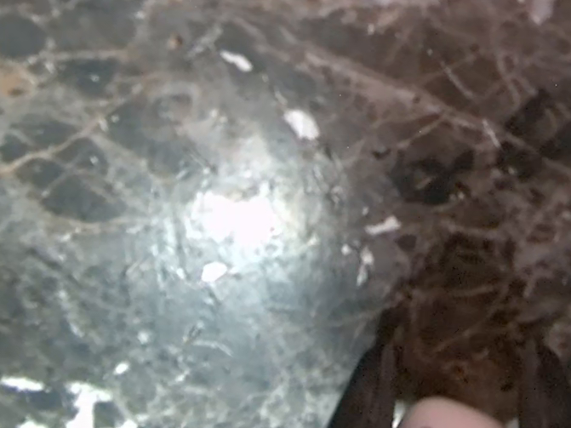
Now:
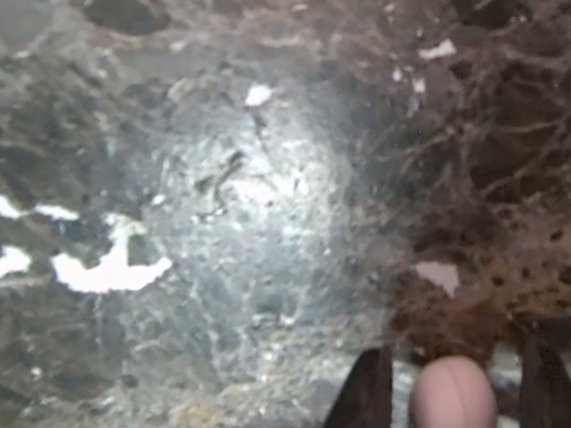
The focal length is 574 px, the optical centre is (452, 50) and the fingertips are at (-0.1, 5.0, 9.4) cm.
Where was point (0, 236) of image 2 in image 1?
out of view
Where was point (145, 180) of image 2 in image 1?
[107, 351]
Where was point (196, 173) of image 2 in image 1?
[156, 343]
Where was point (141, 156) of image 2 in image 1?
[102, 330]
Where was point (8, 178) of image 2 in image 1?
out of view
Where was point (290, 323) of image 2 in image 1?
out of view
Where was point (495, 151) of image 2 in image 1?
[443, 314]
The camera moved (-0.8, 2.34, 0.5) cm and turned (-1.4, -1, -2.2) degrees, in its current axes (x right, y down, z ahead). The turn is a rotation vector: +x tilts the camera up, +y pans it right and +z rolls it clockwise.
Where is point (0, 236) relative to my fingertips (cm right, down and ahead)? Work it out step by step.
In image 1: out of view, so can't triangulate
Depth ≈ 9.9 cm
Right of the camera ≈ -7.9 cm
Down from the camera ≈ 3.0 cm
From the fingertips = (right, down, depth) − fingertips = (-7.9, 3.0, 9.9) − (-0.1, 5.0, 9.4) = (-7.8, -2.0, 0.5) cm
Between the fingers? no
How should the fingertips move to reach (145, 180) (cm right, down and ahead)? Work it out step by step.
In image 1: (107, 351)
Lens distortion: small
Without the rotation = (107, 351) rotated by (1.4, 1, 2.2) degrees = (114, 317)
Disparity in y = 317 − 180 = 137 px
Pixels from centre = 317 − 50 = 267 px
Depth = (focal length × move down − pixels from centre × move ahead) / disparity = (574 × 2.34 − 267 × 0.5) / 137 = (1343.16 − 133.5) / 137 = 1209.66 / 137 = 8.8 cm
Right of the camera = (x − centre x) × depth / focal length = (145 − 452) × 8.8 / 574 = -4.7 cm
Down from the camera = (y − centre y) × depth / focal length = (180 − 50) × 8.8 / 574 = 2.0 cm
From the fingertips = (right, down, depth) − fingertips = (-4.7, 2.0, 8.8) − (-0.1, 5.0, 9.4) = (-4.6, -3.0, -0.6) cm
Between the fingers? no
